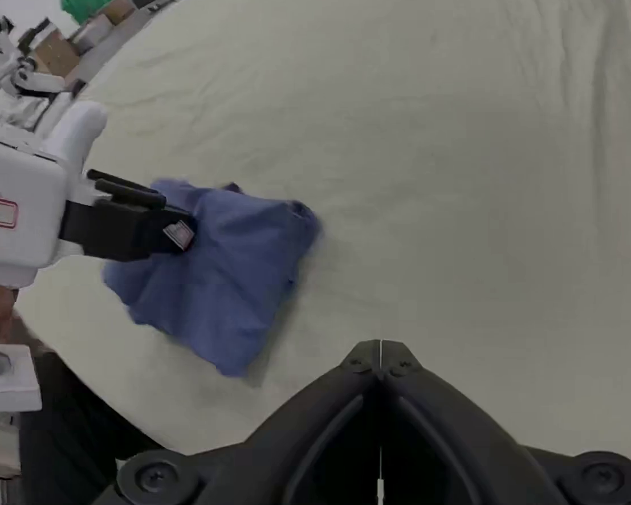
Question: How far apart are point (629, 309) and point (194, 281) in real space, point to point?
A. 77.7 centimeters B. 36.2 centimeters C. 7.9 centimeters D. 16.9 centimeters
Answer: B. 36.2 centimeters

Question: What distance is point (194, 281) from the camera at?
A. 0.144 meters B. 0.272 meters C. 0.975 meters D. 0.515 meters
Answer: B. 0.272 meters

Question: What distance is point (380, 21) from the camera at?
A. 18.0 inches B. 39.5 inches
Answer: A. 18.0 inches

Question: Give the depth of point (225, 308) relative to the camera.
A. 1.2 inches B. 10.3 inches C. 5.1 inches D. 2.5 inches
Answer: B. 10.3 inches

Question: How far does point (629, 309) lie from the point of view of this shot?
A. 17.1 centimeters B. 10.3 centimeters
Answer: A. 17.1 centimeters

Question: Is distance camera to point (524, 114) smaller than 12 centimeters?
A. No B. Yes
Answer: A. No

